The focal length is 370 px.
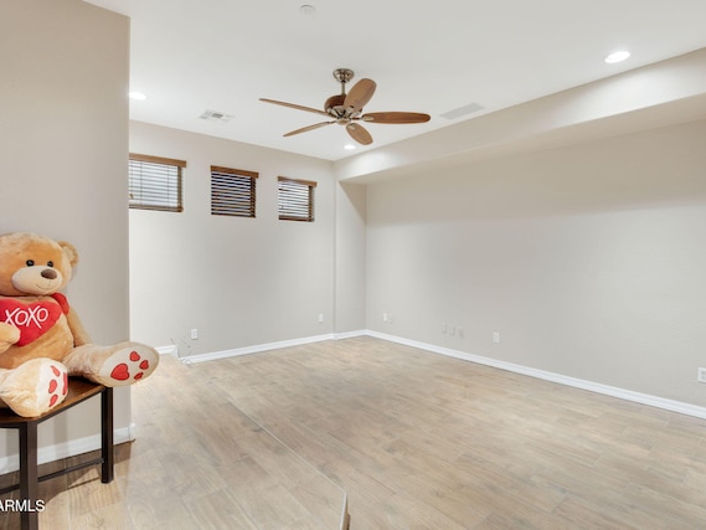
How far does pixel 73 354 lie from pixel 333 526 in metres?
1.52

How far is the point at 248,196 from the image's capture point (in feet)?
16.5

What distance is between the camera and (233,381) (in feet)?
12.8

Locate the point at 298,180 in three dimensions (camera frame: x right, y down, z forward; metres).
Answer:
(-0.80, -1.23, 5.48)

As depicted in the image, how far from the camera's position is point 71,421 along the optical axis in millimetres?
2189

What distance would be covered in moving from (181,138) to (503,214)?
3948 mm

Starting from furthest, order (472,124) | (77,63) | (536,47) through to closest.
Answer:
(472,124)
(536,47)
(77,63)

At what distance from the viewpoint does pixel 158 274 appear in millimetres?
4379

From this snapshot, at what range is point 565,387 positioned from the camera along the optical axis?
12.6ft

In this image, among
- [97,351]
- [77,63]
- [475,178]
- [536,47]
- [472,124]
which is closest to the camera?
[97,351]

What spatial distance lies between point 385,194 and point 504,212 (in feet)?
6.59

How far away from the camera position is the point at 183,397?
10.7ft

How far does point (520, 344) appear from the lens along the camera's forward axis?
4.31 m

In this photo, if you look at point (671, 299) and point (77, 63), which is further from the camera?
point (671, 299)

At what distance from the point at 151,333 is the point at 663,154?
18.0 feet

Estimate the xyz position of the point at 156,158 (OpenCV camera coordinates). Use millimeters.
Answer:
(-2258, -1229, 4313)

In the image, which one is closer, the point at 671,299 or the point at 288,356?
the point at 671,299

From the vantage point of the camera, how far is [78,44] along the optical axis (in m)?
2.17

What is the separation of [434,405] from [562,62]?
2.96 metres

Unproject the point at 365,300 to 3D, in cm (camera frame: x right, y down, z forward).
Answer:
(21, 60, 627)

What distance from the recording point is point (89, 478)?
2.02 meters

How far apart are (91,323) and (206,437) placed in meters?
1.06

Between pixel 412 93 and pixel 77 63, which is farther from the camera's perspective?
pixel 412 93
